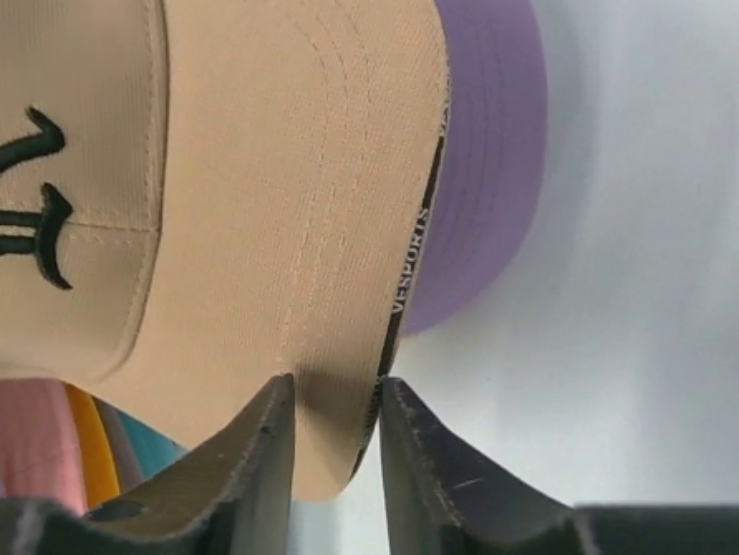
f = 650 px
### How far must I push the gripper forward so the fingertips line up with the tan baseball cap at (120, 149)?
57 mm

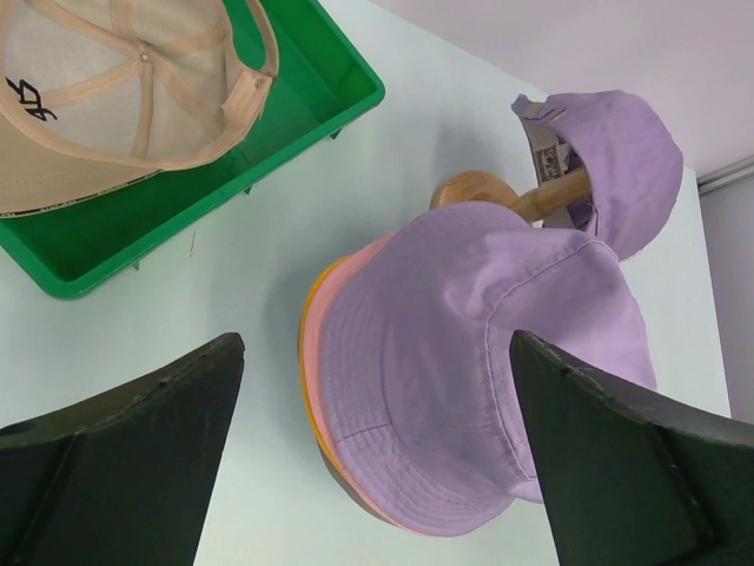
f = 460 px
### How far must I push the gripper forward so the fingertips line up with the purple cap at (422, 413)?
23 mm

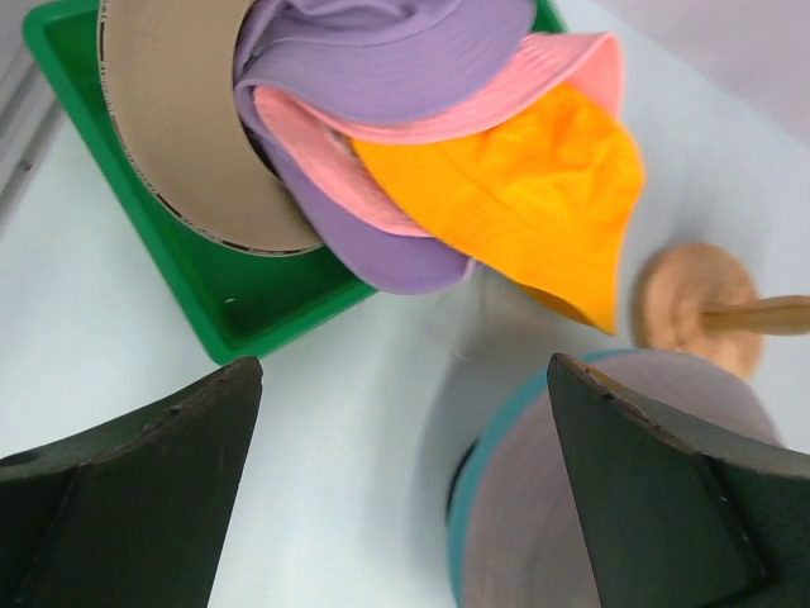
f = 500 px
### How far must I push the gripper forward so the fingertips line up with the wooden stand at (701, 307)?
210 mm

